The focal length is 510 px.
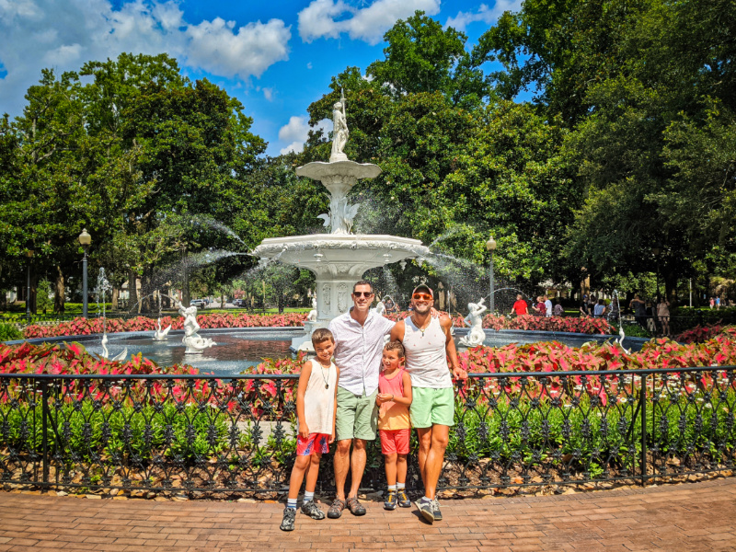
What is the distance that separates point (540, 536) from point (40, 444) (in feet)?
15.2

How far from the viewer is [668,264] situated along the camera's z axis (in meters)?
25.8

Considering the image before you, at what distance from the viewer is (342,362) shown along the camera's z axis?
13.3 feet

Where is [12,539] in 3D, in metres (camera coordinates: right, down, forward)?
(-2.55, 1.89, 3.62)

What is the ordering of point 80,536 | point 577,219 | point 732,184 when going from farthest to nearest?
point 577,219 → point 732,184 → point 80,536

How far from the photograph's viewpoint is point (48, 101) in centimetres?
2764

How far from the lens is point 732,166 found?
12742 millimetres

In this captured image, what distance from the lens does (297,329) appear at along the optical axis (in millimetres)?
17766

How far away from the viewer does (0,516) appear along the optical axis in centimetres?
402

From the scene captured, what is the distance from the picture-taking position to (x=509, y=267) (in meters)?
23.1

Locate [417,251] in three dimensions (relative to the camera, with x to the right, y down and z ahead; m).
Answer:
(1.06, -0.53, 10.91)

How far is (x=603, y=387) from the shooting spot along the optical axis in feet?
17.1

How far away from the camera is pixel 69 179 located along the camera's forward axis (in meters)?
25.2

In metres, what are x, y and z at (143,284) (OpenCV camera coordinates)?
(-14.39, 0.56, 32.47)

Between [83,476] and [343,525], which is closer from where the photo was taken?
[343,525]

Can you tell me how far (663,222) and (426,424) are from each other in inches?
669

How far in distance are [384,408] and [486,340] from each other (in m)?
11.5

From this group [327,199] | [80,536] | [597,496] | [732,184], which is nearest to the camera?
[80,536]

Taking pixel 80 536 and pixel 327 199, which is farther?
pixel 327 199

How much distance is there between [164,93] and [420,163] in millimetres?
15726

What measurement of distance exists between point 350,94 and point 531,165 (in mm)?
10247

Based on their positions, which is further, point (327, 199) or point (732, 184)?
point (327, 199)

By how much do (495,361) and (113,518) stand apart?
15.4 ft
